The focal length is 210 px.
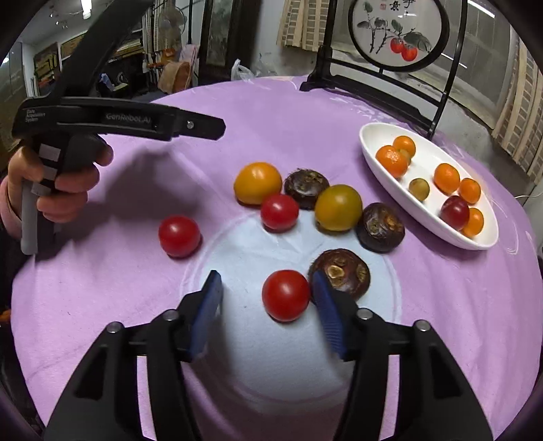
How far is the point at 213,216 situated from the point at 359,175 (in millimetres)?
166

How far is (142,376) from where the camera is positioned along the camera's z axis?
0.266ft

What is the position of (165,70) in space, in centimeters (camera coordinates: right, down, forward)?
(-94.7, -138.2, 135.6)

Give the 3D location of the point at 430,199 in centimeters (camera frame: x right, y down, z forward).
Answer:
(20.3, -2.8, 20.4)

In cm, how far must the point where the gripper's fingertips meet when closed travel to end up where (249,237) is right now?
4.0

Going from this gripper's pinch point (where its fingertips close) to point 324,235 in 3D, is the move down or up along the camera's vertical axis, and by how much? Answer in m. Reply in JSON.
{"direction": "up", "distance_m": 0.025}

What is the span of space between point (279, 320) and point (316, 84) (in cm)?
57.7

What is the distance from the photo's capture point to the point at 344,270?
0.120 meters

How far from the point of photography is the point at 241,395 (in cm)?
8.5

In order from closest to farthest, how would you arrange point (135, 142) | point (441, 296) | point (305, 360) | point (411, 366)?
point (411, 366), point (305, 360), point (441, 296), point (135, 142)

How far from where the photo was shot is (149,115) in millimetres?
87

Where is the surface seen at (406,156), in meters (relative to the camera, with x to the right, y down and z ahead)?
(0.183, -0.087, 0.224)

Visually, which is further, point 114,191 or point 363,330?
point 114,191

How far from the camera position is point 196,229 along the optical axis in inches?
5.36

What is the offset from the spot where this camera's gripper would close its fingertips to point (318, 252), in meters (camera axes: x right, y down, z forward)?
(0.036, -0.013, 0.024)

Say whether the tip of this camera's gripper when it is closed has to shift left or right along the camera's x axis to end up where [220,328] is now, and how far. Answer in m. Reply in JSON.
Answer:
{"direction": "left", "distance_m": 0.030}

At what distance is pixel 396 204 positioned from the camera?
0.643 feet

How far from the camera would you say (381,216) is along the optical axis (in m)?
0.150

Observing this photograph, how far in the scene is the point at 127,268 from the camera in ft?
0.417

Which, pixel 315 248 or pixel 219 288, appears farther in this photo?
pixel 315 248

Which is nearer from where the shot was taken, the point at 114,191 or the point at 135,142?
the point at 114,191

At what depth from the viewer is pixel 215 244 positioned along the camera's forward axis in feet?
0.492

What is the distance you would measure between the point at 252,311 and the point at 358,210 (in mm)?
107

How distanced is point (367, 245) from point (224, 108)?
0.308 meters

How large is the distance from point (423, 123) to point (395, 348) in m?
0.489

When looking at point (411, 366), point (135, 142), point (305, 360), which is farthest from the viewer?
point (135, 142)

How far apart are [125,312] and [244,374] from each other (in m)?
0.088
